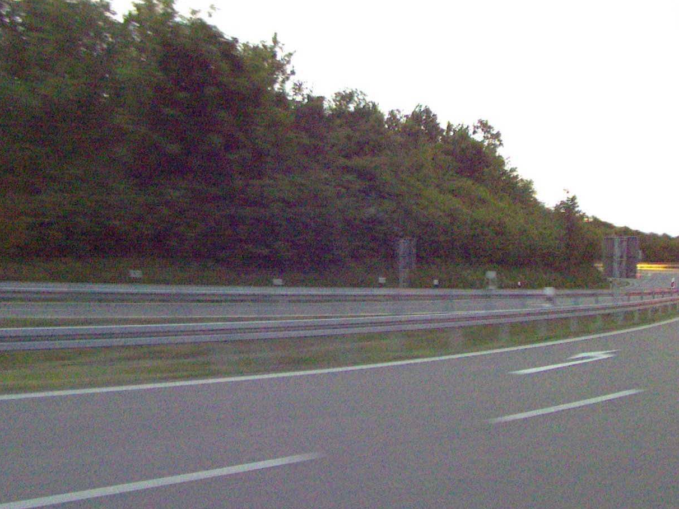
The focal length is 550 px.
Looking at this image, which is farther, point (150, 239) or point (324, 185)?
point (324, 185)

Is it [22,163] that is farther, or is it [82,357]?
[22,163]

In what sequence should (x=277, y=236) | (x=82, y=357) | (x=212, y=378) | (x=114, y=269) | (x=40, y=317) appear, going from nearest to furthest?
(x=212, y=378) → (x=82, y=357) → (x=40, y=317) → (x=114, y=269) → (x=277, y=236)

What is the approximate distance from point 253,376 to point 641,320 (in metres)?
18.8

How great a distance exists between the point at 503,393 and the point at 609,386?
1955mm

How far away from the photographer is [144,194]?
23727 millimetres

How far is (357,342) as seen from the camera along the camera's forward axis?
1282 cm

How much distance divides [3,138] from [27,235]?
3848 millimetres

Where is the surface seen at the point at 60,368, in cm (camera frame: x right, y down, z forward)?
(-472, 186, 912)

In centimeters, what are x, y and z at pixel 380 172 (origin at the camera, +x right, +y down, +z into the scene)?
(254, -492, 3470)

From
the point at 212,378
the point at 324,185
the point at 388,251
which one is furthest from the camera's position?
the point at 388,251

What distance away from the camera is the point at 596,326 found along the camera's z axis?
62.3 ft

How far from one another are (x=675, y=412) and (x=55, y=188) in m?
21.7

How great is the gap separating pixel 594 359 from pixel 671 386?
290 centimetres

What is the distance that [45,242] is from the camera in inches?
852

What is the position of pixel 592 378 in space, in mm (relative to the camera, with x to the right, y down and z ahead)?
(4045, 1917, 8849)

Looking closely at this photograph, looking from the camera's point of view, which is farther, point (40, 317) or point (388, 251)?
point (388, 251)

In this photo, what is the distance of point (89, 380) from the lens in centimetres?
837

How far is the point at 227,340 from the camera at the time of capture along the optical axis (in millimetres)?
9441

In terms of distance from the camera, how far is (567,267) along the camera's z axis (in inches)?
2192

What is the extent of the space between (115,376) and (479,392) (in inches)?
226

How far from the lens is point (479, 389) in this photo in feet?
26.0

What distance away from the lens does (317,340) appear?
12440 millimetres
